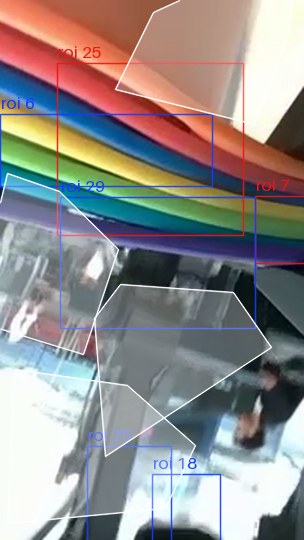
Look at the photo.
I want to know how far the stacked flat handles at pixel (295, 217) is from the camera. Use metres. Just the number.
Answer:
0.08
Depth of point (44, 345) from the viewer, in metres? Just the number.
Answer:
4.66
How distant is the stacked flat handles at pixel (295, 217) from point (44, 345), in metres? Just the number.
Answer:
4.75
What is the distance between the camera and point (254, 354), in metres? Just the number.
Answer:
0.92
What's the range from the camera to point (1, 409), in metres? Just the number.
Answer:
4.23
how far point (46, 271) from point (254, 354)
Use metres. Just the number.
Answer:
4.24
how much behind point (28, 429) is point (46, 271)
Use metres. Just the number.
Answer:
0.79
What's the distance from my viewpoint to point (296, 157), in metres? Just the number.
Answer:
0.08
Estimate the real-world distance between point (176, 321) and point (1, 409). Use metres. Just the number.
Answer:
4.08
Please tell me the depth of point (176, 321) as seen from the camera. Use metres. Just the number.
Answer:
0.53
